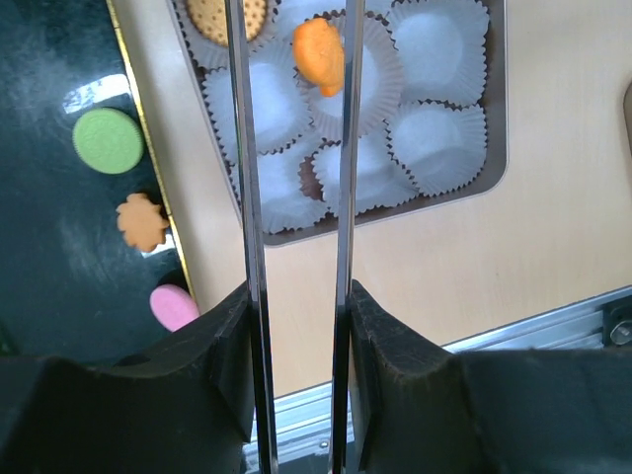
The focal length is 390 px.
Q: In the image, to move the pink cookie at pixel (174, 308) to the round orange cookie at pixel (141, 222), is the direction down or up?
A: up
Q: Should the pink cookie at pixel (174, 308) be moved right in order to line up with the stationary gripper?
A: yes
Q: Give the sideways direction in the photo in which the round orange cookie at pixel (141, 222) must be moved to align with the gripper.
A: right
